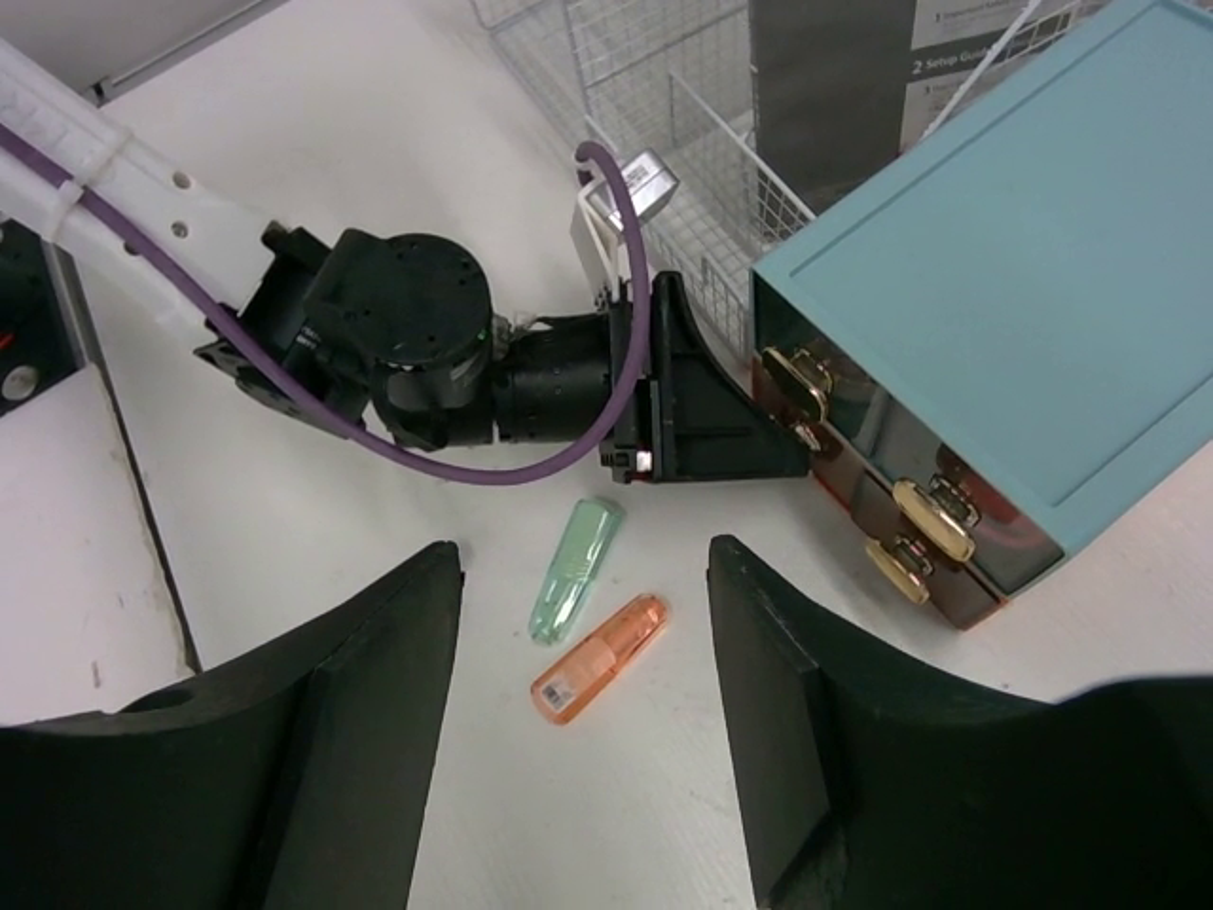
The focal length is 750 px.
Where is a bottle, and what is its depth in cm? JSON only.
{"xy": [575, 681], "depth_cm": 39.0}
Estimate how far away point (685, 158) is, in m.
0.536
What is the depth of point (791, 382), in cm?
32.3
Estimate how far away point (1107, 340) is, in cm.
27.5
